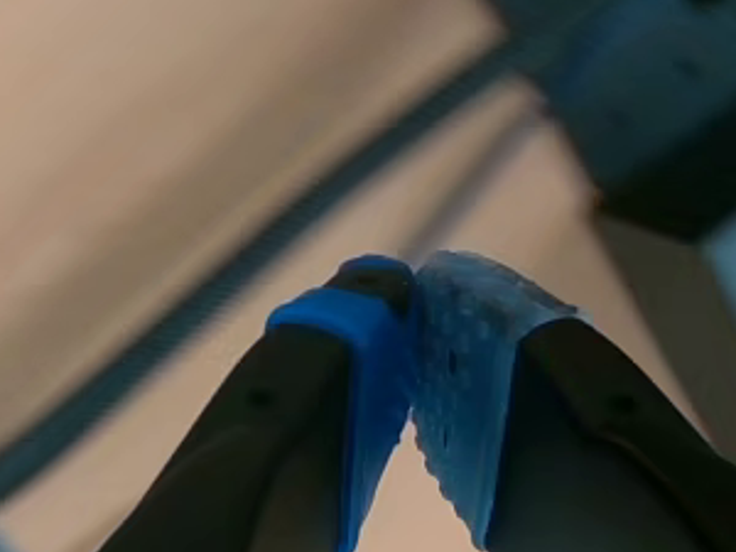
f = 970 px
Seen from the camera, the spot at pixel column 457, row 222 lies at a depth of 13.4 inches.
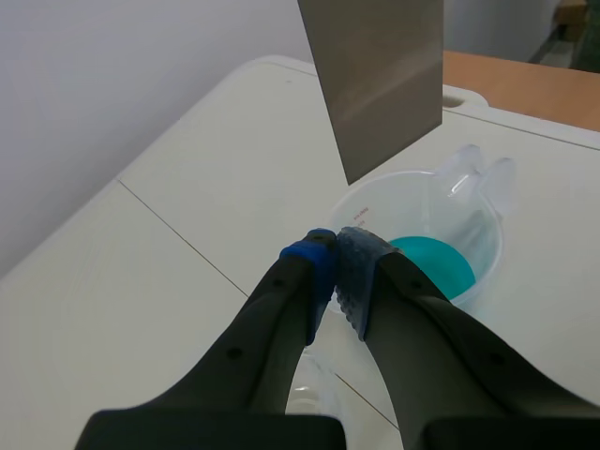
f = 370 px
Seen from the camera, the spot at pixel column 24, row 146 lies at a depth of 18.5 inches.
